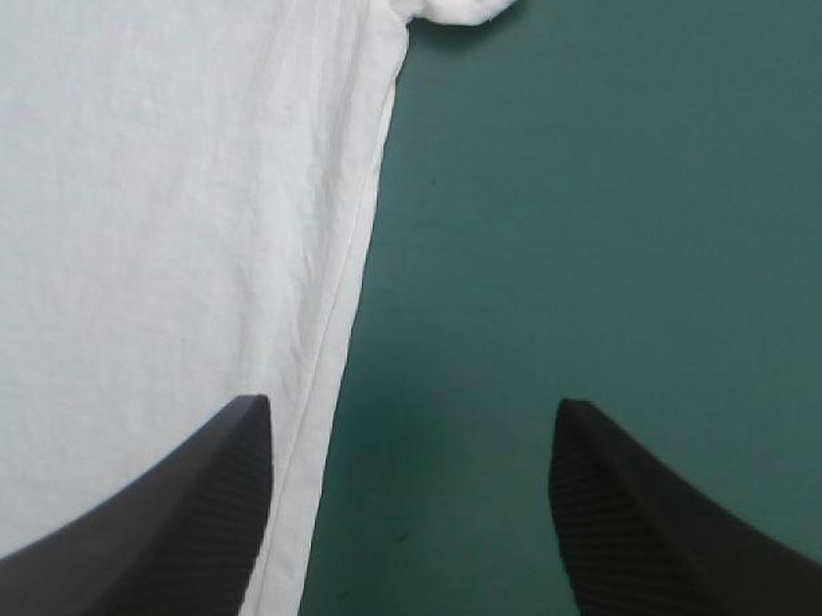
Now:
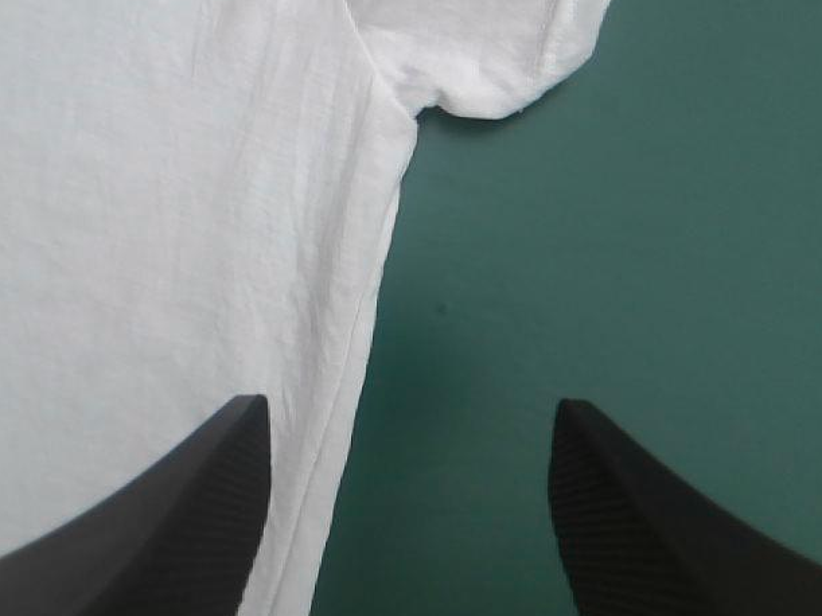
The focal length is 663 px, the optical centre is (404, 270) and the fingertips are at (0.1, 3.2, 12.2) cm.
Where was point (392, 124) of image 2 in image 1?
[387, 29]
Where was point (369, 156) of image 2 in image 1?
[369, 57]
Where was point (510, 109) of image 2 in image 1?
[483, 16]
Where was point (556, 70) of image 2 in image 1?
out of view
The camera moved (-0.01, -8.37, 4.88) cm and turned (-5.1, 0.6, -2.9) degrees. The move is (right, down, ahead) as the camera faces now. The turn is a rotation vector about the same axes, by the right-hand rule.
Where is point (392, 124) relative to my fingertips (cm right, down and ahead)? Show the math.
Same point in image 1: (387, 29)
Lens distortion: small
Without the rotation = (387, 29) rotated by (5.1, -0.6, 2.9) degrees = (393, -41)
Parallax in y = -41 - 124 = -165 px
Pixels from centre = -41 - 270 = -311 px
Depth = (focal length * move down - pixels from centre * move ahead) / parallax = (663 * (-8.37) - (-311) * 4.88) / (-165) = (-5549.31 - (-1517.68)) / (-165) = -4031.63 / (-165) = 24.4 cm
Right of the camera = (x - centre x) * depth / focal length = (392 - 404) * 24.4 / 663 = -0.4 cm
Down from the camera = (y - centre y) * depth / focal length = (124 - 270) * 24.4 / 663 = -5.4 cm
Offset = (right, down, depth) - fingertips = (-0.4, -5.4, 24.4) - (0.1, 3.2, 12.2) = (-0.5, -8.6, 12.2) cm
Between the fingers? no
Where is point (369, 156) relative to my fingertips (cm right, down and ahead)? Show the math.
Same point in image 1: (369, 57)
Lens distortion: small
Without the rotation = (369, 57) rotated by (5.1, -0.6, 2.9) degrees = (373, -12)
Parallax in y = -12 - 156 = -168 px
Pixels from centre = -12 - 270 = -282 px
Depth = (focal length * move down - pixels from centre * move ahead) / parallax = (663 * (-8.37) - (-282) * 4.88) / (-168) = (-5549.31 - (-1376.16)) / (-168) = -4173.15 / (-168) = 24.8 cm
Right of the camera = (x - centre x) * depth / focal length = (369 - 404) * 24.8 / 663 = -1.3 cm
Down from the camera = (y - centre y) * depth / focal length = (156 - 270) * 24.8 / 663 = -4.3 cm
Offset = (right, down, depth) - fingertips = (-1.3, -4.3, 24.8) - (0.1, 3.2, 12.2) = (-1.4, -7.5, 12.6) cm
Between the fingers? no
